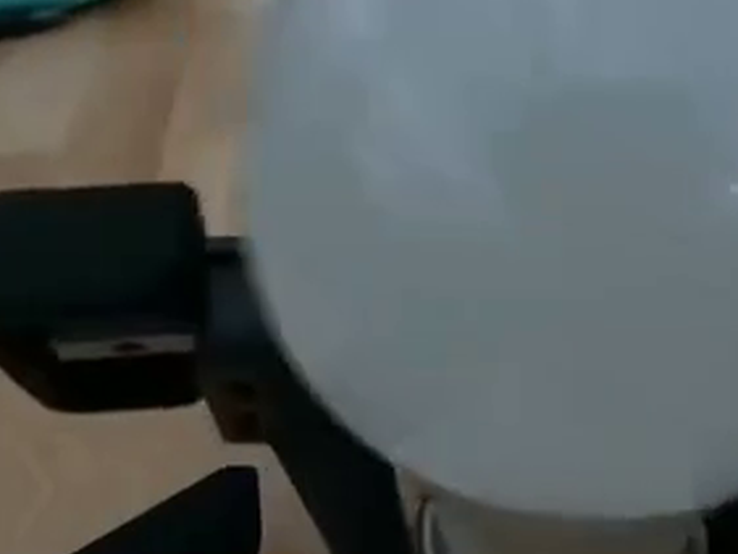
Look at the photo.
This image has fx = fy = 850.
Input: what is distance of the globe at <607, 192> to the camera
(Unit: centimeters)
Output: 5.8 centimeters.
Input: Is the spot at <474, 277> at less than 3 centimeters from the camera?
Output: No.
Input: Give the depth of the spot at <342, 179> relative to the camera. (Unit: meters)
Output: 0.062 meters.
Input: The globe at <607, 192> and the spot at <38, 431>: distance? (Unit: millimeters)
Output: 216 millimeters.
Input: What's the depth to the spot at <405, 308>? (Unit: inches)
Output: 2.5 inches.
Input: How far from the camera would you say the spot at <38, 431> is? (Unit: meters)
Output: 0.238 meters.
